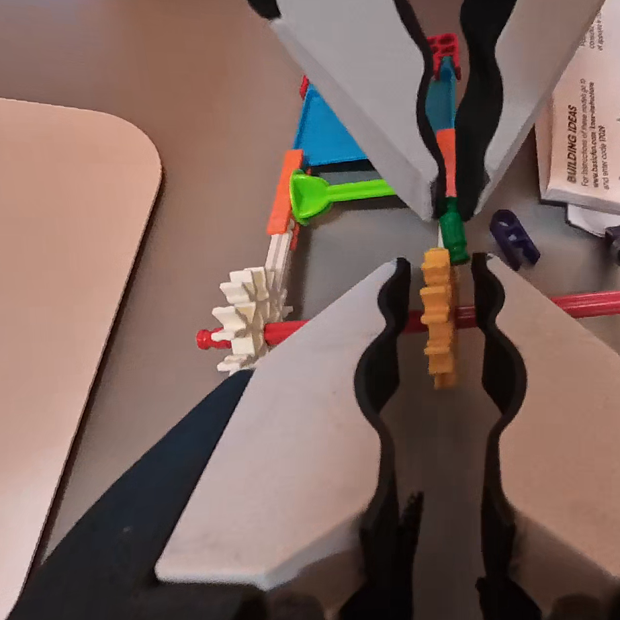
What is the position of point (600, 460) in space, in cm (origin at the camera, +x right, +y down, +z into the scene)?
(4.1, 2.1, 6.9)

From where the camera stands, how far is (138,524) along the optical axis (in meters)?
0.075

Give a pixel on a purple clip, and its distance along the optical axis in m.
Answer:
[512,236], 0.191 m

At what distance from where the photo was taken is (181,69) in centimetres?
23.9

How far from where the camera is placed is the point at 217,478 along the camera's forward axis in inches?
3.12

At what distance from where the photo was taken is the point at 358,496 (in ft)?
0.236

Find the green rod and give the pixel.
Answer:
(452,229)

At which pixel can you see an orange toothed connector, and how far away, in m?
[438, 316], 0.125 m

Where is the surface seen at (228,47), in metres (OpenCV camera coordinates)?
(-0.029, -0.110, 0.244)

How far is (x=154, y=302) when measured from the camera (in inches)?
7.45

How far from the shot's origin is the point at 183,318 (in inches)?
7.32

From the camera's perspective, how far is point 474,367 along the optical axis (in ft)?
0.561

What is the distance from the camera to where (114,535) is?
0.075 m
